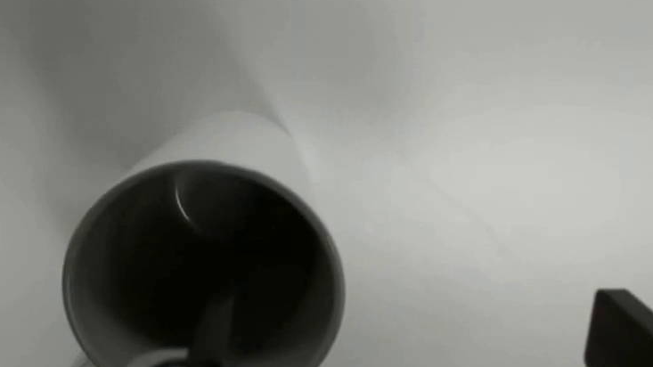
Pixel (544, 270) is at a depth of 13 inches.
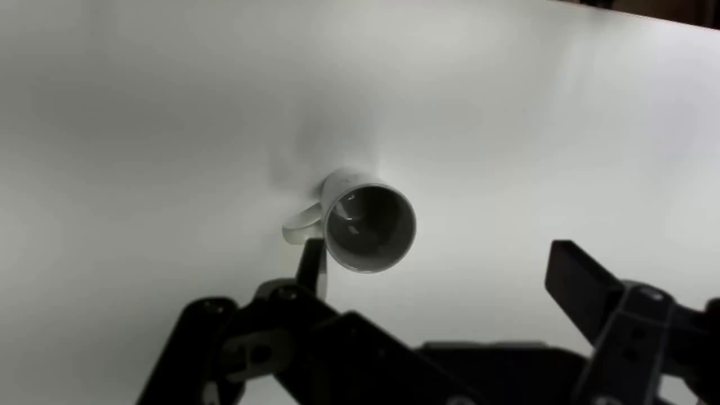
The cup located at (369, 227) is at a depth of 19 inches.
